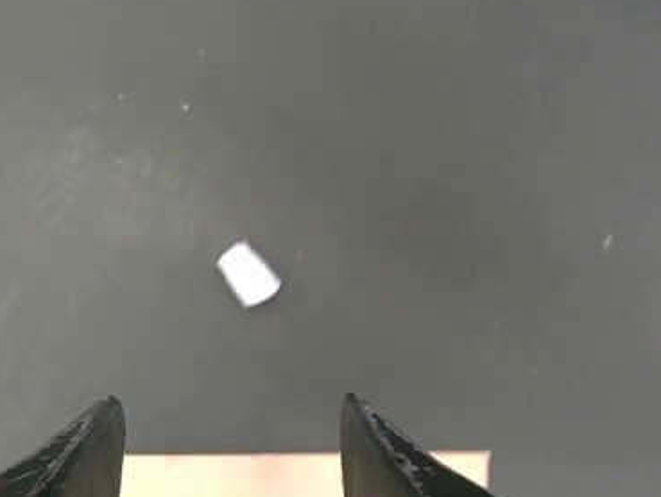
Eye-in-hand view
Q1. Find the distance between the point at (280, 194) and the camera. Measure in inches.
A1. Depth: 11.0 inches.

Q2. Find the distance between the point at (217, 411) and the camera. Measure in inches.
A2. Depth: 10.7 inches.

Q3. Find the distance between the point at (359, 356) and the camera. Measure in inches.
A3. Depth: 11.2 inches.

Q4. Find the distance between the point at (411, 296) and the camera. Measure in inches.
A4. Depth: 11.5 inches.

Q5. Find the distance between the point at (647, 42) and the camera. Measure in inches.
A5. Depth: 12.5 inches.

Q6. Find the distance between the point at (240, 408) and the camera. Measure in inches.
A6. Depth: 10.8 inches.

